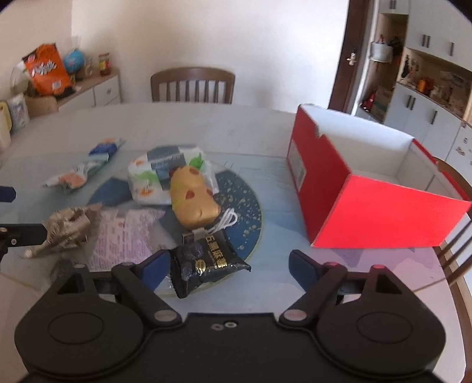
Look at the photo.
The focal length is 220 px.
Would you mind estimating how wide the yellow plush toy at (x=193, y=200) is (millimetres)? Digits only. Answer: 46
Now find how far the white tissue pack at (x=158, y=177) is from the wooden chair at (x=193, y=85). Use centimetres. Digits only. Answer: 102.2
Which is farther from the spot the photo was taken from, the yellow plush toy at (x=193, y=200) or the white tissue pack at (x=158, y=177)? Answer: white tissue pack
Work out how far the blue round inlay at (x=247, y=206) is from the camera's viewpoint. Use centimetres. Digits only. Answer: 29.3
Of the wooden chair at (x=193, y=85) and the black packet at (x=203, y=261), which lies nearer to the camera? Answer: black packet
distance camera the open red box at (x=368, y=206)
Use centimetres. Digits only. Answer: 19.5
